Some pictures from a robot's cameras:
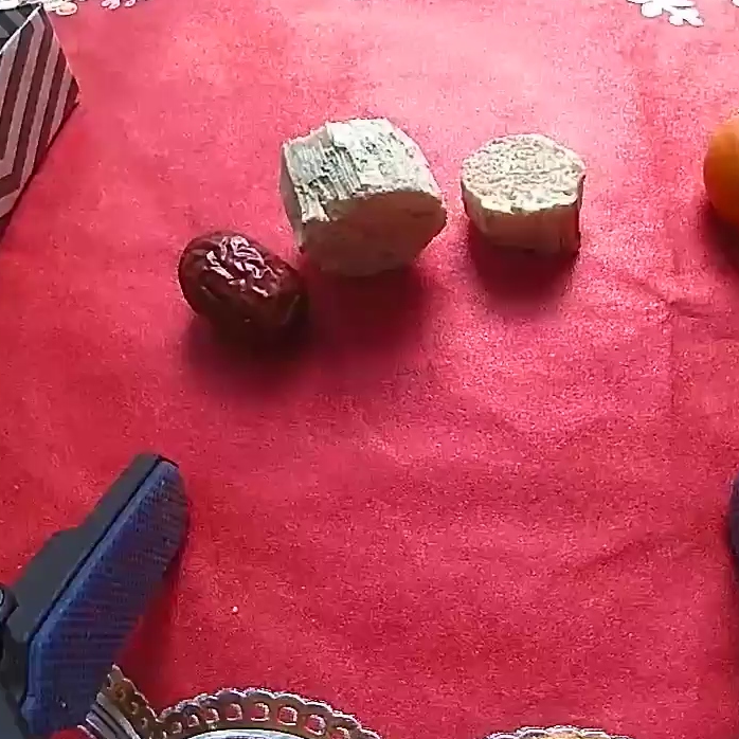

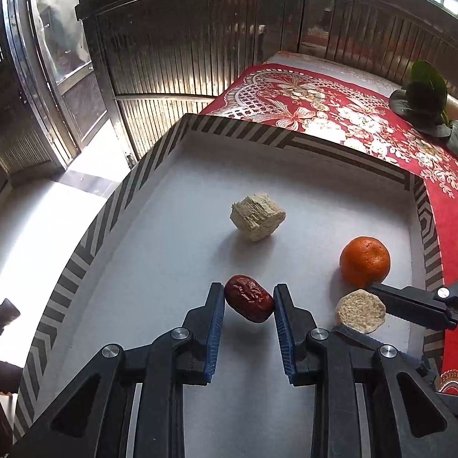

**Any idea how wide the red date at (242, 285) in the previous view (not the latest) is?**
The width of the red date at (242, 285) in the previous view (not the latest) is 1.9 centimeters.

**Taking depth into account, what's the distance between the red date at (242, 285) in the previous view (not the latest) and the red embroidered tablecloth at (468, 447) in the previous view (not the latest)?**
The actual distance between the red date at (242, 285) in the previous view (not the latest) and the red embroidered tablecloth at (468, 447) in the previous view (not the latest) is close to 5.2 centimeters.

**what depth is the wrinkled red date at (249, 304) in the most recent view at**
Seen from the camera, the wrinkled red date at (249, 304) in the most recent view lies at a depth of 11.0 centimeters.

